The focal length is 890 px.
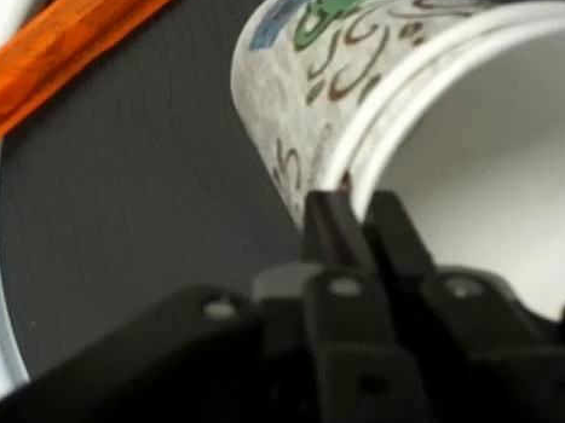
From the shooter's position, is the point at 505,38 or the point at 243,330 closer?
the point at 243,330

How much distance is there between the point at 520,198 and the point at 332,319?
12.9 cm

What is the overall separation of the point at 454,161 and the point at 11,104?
0.156 meters

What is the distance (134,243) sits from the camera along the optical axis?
0.352 meters

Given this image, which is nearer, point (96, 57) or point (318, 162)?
point (318, 162)

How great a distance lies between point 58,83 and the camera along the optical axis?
1.010 feet

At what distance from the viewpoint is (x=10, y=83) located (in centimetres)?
29.8

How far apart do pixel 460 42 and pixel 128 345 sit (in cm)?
9.8

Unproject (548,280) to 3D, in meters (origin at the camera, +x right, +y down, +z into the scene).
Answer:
(0.066, 0.017, 0.234)

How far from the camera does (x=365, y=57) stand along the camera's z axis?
0.639 feet

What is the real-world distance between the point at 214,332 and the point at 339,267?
0.027 meters

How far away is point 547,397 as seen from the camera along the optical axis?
0.331ft

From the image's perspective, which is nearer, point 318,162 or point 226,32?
point 318,162

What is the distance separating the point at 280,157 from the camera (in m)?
0.226

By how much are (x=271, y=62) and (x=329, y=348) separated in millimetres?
157

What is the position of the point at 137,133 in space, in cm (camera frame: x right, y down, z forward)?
(-5.5, -3.0, 33.1)

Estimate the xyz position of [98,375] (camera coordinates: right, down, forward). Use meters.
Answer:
(-0.022, 0.020, 0.105)

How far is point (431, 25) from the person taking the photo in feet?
0.604

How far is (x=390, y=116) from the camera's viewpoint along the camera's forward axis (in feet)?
0.562

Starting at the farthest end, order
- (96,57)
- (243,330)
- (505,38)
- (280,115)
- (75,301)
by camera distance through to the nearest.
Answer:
(75,301) → (96,57) → (280,115) → (505,38) → (243,330)

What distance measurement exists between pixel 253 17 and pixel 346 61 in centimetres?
11.3

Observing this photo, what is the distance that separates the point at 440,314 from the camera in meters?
0.127

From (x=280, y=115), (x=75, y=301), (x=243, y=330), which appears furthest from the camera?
(x=75, y=301)
